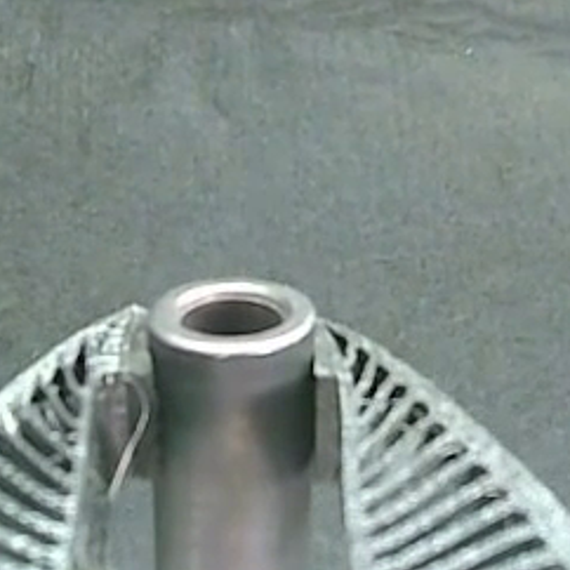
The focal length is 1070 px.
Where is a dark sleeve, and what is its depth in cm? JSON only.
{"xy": [229, 481], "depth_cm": 12.4}
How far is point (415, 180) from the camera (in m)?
0.32
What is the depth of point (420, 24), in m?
0.35
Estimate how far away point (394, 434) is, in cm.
11.1
